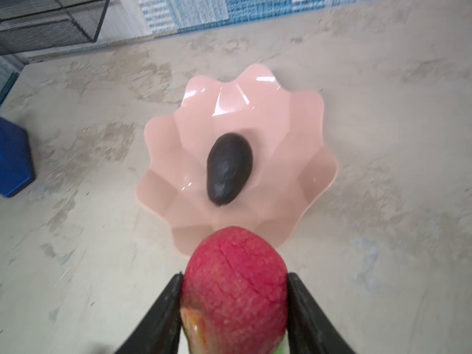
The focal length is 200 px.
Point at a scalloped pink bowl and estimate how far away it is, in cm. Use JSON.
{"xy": [248, 106], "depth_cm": 32.5}
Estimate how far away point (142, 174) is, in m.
0.348
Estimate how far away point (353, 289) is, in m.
0.228
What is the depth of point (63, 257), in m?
0.317
